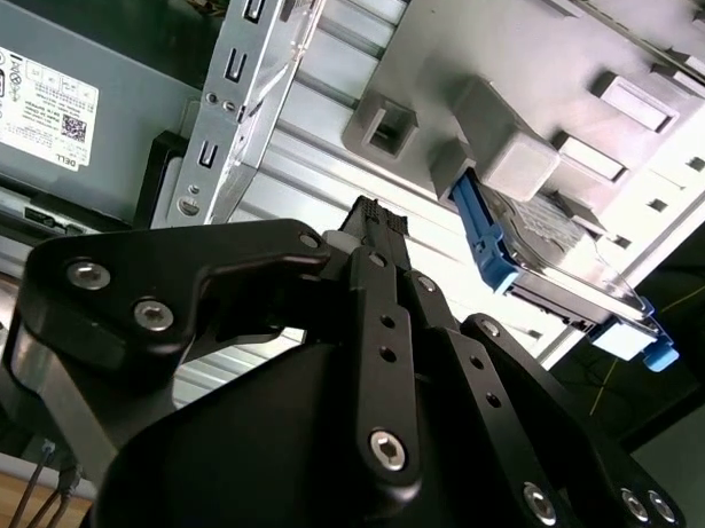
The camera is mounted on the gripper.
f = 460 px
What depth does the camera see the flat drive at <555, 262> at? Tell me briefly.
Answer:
9.5 inches, roughly.
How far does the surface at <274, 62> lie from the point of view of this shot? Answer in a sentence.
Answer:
It's 7.7 inches away.
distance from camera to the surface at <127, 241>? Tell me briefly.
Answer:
Somewhere near 3.3 inches.
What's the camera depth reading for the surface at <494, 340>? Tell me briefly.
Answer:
Somewhere near 4.5 inches.
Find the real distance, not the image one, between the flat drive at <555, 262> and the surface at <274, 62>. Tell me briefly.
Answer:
Best guess: 6.8 inches.
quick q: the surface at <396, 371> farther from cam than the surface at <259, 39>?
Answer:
no
